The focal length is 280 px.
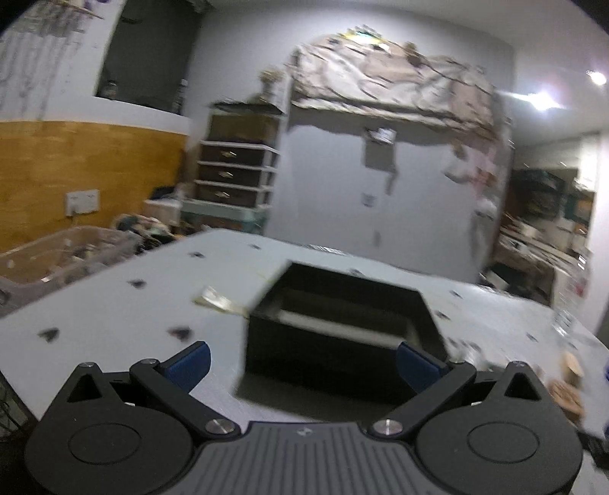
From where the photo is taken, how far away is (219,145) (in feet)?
3.670

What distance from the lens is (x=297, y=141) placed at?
1263mm

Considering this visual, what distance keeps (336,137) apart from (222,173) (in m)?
0.556

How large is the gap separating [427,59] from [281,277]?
4.480ft

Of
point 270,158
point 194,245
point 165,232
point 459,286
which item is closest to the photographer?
point 194,245

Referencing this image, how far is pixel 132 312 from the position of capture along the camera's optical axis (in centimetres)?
32.0

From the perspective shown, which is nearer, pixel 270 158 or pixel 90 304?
pixel 90 304

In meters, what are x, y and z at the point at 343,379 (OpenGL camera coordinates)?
(0.037, -0.093, -0.250)

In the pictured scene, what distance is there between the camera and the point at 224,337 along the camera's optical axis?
319mm

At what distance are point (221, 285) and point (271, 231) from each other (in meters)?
1.003

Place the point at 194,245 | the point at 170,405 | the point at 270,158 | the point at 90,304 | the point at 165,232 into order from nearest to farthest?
1. the point at 170,405
2. the point at 90,304
3. the point at 194,245
4. the point at 165,232
5. the point at 270,158

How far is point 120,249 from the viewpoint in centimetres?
53.4

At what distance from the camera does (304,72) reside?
1.101 metres

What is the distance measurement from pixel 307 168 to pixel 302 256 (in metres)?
0.790

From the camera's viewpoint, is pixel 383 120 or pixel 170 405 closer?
pixel 170 405

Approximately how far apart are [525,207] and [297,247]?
11.750 ft

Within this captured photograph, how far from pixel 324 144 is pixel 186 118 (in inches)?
30.81

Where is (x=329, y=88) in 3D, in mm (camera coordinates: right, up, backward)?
(117, 883, -1107)

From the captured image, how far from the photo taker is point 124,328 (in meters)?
0.288

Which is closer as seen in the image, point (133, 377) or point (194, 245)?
point (133, 377)

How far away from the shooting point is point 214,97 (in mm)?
1247

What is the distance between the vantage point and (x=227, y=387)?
0.246 m

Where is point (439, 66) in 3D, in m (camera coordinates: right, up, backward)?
(0.650, 1.014, -0.964)
